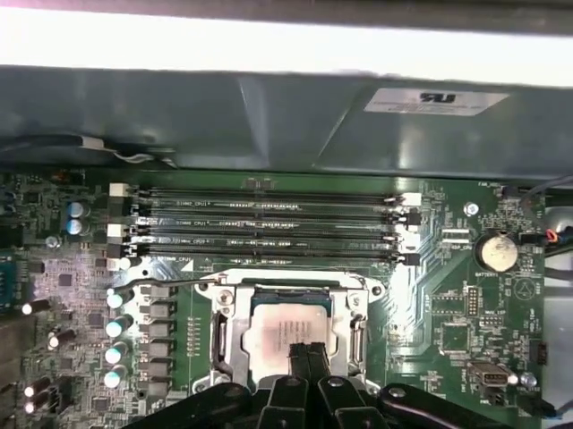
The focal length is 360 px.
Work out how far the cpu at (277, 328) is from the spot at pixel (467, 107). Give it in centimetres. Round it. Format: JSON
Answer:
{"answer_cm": 14}
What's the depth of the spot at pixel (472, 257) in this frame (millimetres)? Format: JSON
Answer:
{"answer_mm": 200}
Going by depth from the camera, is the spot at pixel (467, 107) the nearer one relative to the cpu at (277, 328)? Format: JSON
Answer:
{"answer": true}
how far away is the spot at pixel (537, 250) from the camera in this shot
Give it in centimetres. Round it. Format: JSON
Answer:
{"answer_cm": 20}
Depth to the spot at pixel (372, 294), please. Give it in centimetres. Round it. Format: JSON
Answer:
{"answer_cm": 20}
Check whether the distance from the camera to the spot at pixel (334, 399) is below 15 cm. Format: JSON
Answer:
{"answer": true}
